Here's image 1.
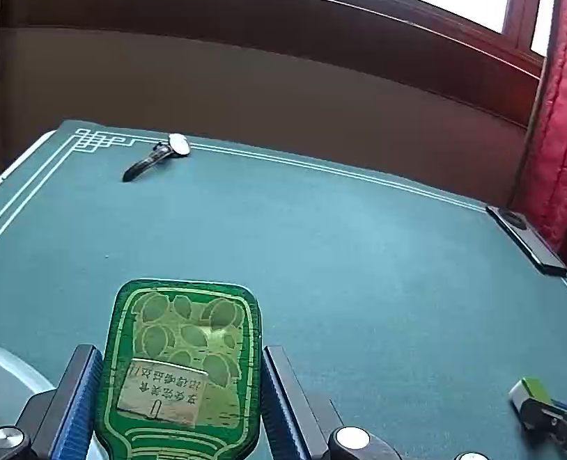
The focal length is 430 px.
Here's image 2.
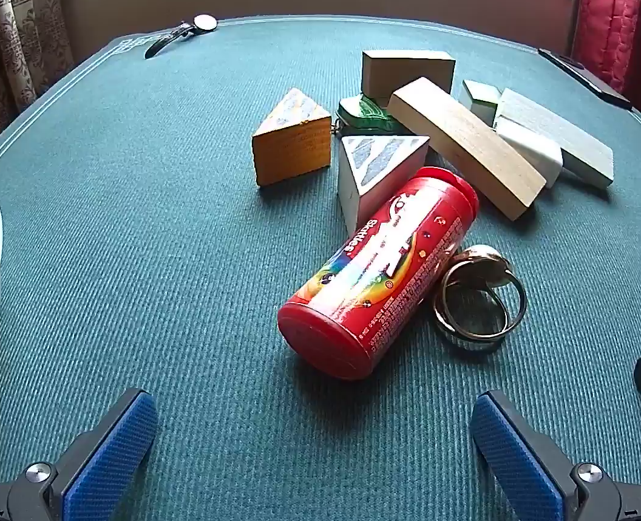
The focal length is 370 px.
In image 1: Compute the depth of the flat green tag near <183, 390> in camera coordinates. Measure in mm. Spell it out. ninety-six millimetres
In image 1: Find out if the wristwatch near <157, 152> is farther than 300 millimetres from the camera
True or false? true
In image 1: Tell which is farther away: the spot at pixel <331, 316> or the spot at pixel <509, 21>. the spot at pixel <509, 21>
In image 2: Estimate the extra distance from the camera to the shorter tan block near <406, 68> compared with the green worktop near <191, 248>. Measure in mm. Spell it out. forty-four millimetres
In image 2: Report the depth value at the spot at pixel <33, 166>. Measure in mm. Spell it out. two hundred nine millimetres
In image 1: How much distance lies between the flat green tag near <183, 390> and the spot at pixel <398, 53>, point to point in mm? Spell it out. seven hundred fifty-seven millimetres
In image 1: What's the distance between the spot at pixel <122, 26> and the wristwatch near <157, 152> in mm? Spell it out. three hundred fifty-two millimetres
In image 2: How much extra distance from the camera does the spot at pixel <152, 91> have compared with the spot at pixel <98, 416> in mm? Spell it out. one hundred seventy-one millimetres
